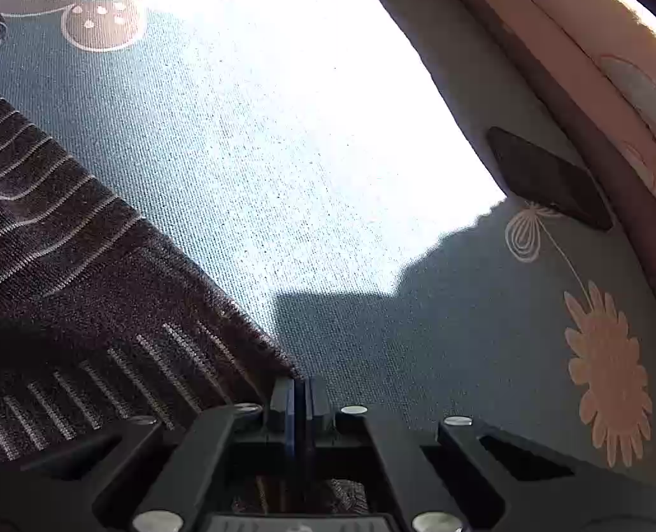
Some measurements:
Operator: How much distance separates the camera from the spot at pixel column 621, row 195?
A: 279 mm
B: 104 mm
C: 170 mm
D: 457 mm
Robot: D
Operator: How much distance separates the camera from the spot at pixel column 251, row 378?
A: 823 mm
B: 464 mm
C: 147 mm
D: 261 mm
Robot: C
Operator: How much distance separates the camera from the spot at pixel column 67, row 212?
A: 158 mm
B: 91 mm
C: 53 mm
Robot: A
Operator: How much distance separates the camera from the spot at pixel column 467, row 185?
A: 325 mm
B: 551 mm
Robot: A
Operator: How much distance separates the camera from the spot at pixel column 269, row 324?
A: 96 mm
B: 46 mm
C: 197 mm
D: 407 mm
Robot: C
